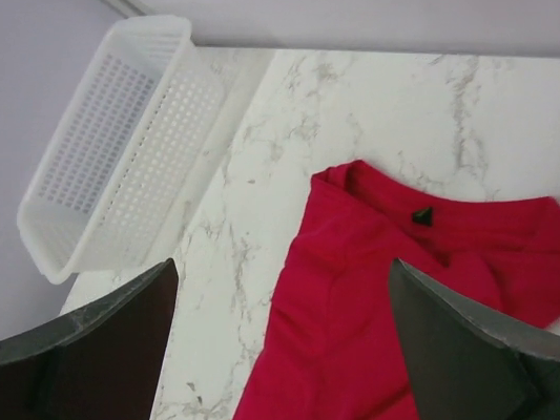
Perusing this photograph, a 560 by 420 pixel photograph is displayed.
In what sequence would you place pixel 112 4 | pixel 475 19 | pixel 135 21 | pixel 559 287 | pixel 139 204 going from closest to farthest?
pixel 559 287 → pixel 475 19 → pixel 139 204 → pixel 135 21 → pixel 112 4

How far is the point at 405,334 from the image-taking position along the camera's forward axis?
5.02 inches

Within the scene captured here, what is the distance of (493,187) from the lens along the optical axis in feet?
0.980

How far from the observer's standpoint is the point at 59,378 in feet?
0.240

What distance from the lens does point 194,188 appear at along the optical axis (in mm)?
538

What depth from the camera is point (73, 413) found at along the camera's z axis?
77 millimetres

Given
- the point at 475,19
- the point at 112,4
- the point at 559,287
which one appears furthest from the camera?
the point at 112,4

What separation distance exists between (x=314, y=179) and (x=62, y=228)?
433mm

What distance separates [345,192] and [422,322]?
0.828ft

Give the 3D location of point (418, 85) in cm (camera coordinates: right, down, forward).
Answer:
(12.6, -11.3, 37.0)

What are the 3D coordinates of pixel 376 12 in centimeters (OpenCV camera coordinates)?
(8.6, -17.6, 36.4)

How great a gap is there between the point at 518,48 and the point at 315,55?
221 millimetres

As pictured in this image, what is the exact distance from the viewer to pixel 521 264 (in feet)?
0.873

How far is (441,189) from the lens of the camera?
0.324 m

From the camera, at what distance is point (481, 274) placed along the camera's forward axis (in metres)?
0.274

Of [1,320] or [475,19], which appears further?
[1,320]

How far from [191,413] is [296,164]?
277mm

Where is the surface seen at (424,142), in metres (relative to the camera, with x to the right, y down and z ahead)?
(0.124, -0.058, 0.347)

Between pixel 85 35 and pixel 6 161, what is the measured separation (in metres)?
0.225

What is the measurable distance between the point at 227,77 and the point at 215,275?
28.7 cm

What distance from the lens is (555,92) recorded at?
0.293 m

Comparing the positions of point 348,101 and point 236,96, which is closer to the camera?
point 348,101

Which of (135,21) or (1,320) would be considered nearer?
(135,21)
